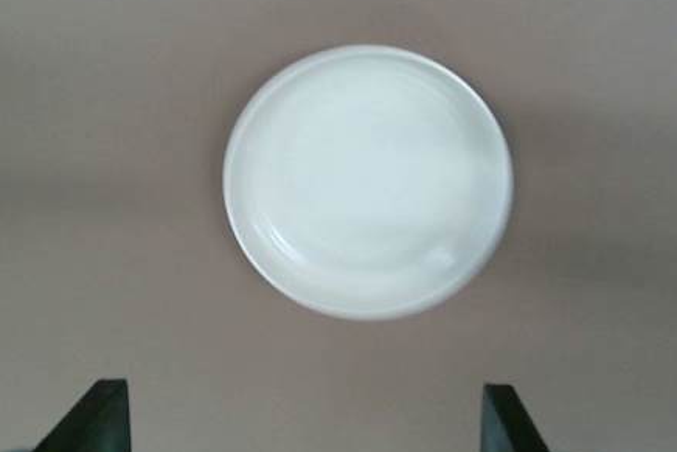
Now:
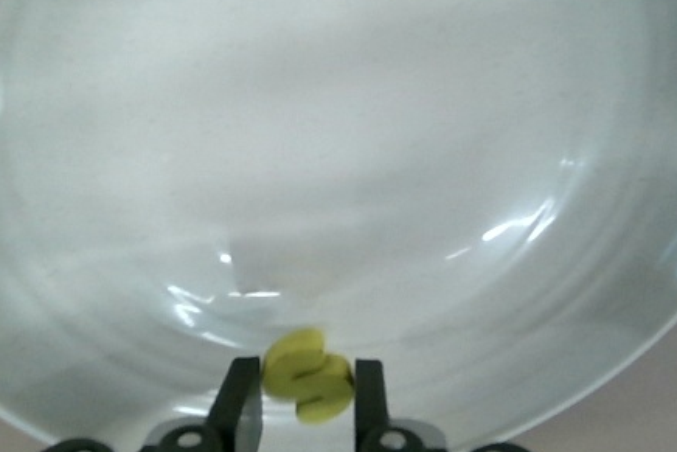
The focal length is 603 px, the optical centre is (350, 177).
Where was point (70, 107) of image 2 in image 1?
[289, 135]
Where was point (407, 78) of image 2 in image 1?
[390, 155]
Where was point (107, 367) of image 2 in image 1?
[261, 230]
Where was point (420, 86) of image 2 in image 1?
[394, 159]
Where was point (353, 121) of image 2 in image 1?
[370, 165]
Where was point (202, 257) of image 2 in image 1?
[307, 198]
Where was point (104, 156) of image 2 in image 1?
[292, 153]
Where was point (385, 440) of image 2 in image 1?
on the gripper
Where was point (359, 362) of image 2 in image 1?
on the gripper
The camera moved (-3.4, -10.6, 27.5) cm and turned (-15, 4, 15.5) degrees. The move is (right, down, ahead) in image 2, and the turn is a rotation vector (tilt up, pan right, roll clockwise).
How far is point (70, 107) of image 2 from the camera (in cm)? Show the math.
In image 1: (289, 135)
Lens distortion: small
Corrected for the turn = (289, 135) rotated by (15, -4, -15.5) degrees = (210, -4)
Parallax in x = 210 - 70 = 140 px
Pixels from centre = 210 - 350 = -140 px
Depth = (focal length * move right - pixels from centre * move ahead) / parallax = (603 * (-3.4) - (-140) * 27.5) / 140 = (-2050.2 - (-3850)) / 140 = 1799.8 / 140 = 12.9 cm
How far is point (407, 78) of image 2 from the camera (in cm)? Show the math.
In image 1: (390, 155)
Lens distortion: small
Corrected for the turn = (390, 155) rotated by (15, -4, -15.5) degrees = (319, -11)
Parallax in y = -11 - 78 = -89 px
Pixels from centre = -11 - 177 = -188 px
Depth = (focal length * move down - pixels from centre * move ahead) / parallax = (603 * (-10.6) - (-188) * 27.5) / (-89) = (-6391.8 - (-5170)) / (-89) = -1221.8 / (-89) = 13.7 cm
